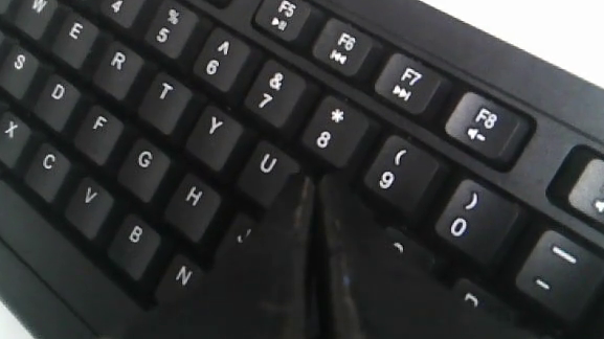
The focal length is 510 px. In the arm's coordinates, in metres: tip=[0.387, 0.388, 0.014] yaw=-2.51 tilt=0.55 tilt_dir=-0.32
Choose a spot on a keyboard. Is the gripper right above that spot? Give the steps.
Keyboard: at (178, 61)
Spot straight below the gripper: (324, 234)
Offset right in the picture ~ -0.045 m
Offset up in the picture ~ 0.045 m
Picture right, in the arm's axes = (cos(yaw), sin(yaw)) = (cos(-2.51), sin(-2.51)) = (-0.807, -0.590)
Picture up, in the arm's axes = (-sin(yaw), cos(yaw)) = (0.590, -0.807)
Move = offset right * picture right + offset up * picture up = -0.045 * (-0.807, -0.590) + 0.045 * (0.590, -0.807) = (0.063, -0.010) m
Target = tip + move = (0.387, 0.388) + (0.063, -0.010) = (0.450, 0.378) m
Distance to move = sqrt(0.063**2 + (-0.010)**2) = 0.064 m
Lined up (within 0.02 m)? 0.064 >= 0.02, so no
